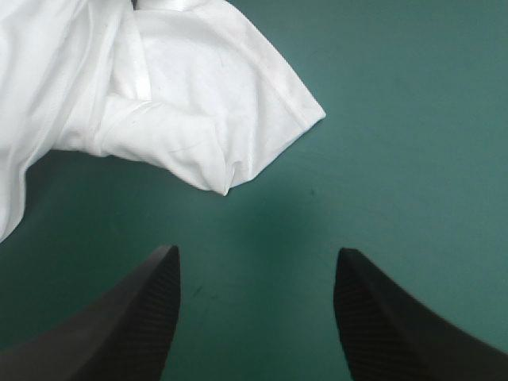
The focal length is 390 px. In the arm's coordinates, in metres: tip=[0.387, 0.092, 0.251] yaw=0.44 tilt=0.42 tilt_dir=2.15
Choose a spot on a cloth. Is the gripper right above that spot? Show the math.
Cloth: at (173, 85)
Spot straight below the gripper: (266, 227)
Offset right in the image ≈ -0.073 m
Offset up in the image ≈ 0.105 m
Image right, in the arm's axes = (cos(yaw), sin(yaw)) = (cos(0.44), sin(0.44)) = (0.905, 0.426)
Image up, in the arm's axes = (-sin(yaw), cos(yaw)) = (-0.426, 0.905)
Move = offset right × image right + offset up × image up = -0.073 × (0.905, 0.426) + 0.105 × (-0.426, 0.905) = (-0.111, 0.064) m
New position = tip + move = (0.387, 0.092) + (-0.111, 0.064) = (0.276, 0.156) m
Distance to move = √((-0.111)² + 0.064²) = 0.128 m
Lined up (within 0.02 m)? 0.128 ≥ 0.02, so no
